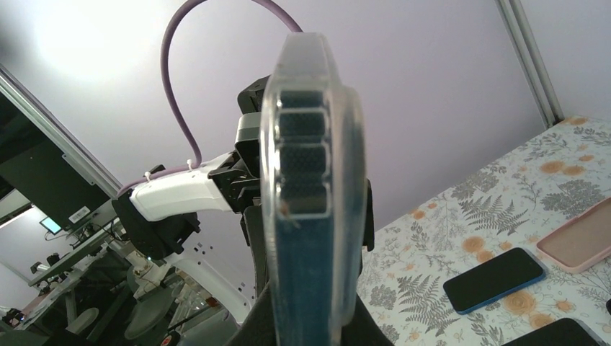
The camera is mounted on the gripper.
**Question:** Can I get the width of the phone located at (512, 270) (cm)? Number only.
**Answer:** 6.5

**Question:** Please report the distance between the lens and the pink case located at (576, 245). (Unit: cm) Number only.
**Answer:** 47.5

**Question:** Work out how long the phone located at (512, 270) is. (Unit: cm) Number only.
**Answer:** 14.8

